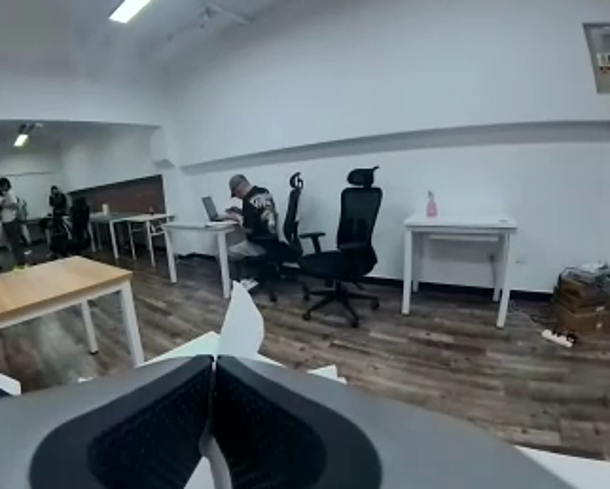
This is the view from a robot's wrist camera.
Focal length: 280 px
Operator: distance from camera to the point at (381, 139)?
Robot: 2.30 m
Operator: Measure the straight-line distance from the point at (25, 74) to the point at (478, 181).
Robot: 4.12 m
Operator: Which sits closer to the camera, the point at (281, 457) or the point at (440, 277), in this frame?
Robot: the point at (281, 457)
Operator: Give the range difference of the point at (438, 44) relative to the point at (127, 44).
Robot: -0.55 m
